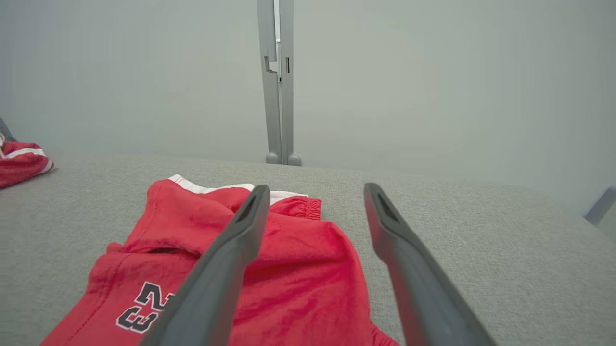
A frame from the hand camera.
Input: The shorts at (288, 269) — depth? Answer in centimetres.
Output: 18.5 cm
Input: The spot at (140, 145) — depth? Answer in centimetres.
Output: 75.5 cm
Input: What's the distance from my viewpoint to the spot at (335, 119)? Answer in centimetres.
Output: 63.9 cm
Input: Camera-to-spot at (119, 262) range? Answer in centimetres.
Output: 19.1 cm
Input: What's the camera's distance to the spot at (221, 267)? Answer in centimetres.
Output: 6.8 cm
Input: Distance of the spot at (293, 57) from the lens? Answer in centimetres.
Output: 57.2 cm
